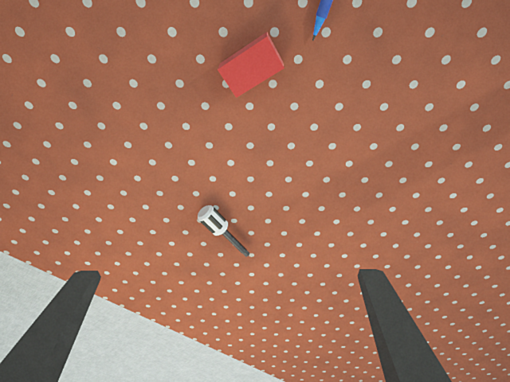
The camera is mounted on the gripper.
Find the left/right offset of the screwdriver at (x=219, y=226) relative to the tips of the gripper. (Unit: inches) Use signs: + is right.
-1.6

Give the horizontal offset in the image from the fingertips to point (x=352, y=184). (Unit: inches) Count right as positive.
+5.3

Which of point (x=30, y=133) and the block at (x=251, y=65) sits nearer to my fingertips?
block at (x=251, y=65)

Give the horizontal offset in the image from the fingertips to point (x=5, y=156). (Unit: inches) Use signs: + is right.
-12.1

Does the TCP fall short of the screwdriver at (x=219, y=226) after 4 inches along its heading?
Yes

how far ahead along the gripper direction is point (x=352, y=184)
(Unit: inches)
10.4

